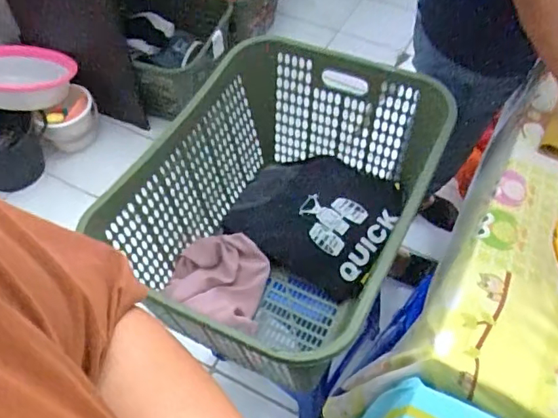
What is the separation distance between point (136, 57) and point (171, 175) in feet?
3.46

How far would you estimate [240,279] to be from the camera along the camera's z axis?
0.98 meters

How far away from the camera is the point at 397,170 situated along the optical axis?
1.03m

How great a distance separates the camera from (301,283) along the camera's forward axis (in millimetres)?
990

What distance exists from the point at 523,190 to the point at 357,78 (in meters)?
0.37

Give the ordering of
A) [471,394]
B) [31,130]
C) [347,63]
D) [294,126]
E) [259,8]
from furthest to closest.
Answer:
[259,8] → [31,130] → [294,126] → [347,63] → [471,394]

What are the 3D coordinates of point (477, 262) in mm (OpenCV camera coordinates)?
(253, 68, 663)

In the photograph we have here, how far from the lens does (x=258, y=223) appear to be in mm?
1063

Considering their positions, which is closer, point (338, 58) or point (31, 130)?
point (338, 58)

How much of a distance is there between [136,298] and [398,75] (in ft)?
2.33

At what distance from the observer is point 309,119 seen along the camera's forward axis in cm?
107.2

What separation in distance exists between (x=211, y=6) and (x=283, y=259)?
1295mm

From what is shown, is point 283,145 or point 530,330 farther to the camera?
point 283,145

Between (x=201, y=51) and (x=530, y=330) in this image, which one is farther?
(x=201, y=51)

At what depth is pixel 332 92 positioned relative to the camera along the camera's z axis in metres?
1.00

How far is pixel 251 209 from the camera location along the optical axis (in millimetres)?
1092

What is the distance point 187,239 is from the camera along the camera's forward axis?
39.49 inches

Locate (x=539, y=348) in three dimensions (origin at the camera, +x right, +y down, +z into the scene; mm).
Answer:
(301, 162, 604)

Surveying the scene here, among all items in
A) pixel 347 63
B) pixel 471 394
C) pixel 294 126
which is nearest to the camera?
pixel 471 394

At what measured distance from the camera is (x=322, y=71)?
0.98m

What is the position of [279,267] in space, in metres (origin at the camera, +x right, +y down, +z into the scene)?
(0.000, 0.116, 1.014)

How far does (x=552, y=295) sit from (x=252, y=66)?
68.4 centimetres

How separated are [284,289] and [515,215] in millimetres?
445
